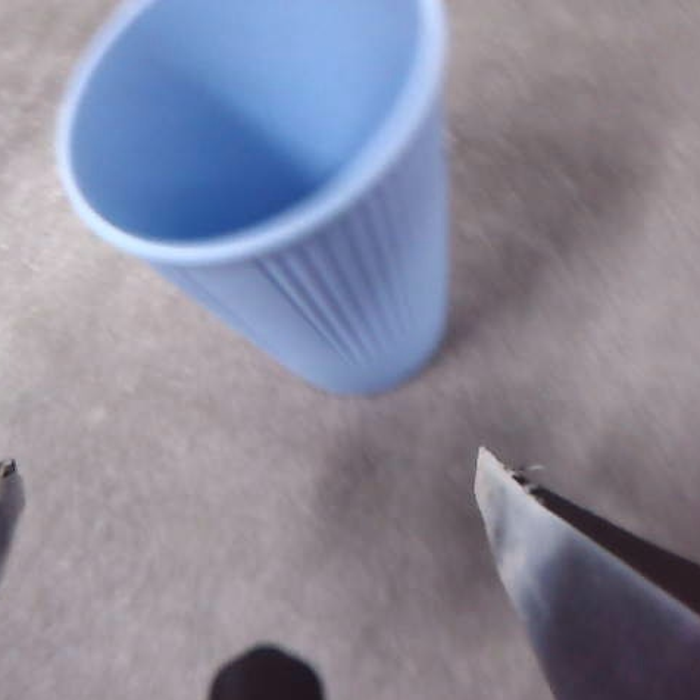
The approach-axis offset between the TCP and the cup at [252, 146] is 3.4 inches.
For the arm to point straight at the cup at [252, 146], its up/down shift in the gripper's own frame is 2.3 inches up.
